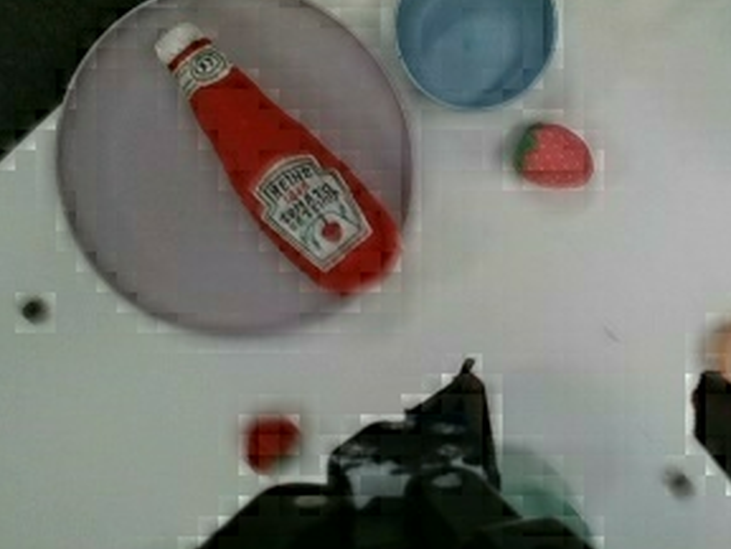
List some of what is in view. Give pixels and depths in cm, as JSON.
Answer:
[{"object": "plate", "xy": [135, 247], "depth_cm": 55.7}, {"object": "desk", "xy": [656, 285], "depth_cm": 54.3}, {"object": "bowl", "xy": [475, 31], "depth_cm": 53.9}, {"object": "ketchup", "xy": [280, 176], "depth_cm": 49.1}]

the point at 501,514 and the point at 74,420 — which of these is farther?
the point at 74,420

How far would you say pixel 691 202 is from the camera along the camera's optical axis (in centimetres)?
54.2

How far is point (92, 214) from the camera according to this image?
0.552m

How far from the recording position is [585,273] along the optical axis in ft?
1.790

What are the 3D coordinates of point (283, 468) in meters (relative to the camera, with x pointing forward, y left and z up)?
(0.559, 0.057, -0.136)

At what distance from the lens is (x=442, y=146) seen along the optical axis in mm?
551

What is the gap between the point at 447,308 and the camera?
0.552m

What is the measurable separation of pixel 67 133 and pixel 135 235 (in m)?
0.079

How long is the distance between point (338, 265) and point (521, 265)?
0.139m

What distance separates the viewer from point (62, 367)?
56.8cm

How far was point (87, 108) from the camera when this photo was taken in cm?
54.0

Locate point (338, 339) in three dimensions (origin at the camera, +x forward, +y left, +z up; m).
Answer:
(0.558, 0.019, -0.046)

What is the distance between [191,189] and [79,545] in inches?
10.20

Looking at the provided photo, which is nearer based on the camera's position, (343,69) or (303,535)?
(303,535)

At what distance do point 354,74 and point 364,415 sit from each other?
237 mm

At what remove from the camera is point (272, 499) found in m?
0.108
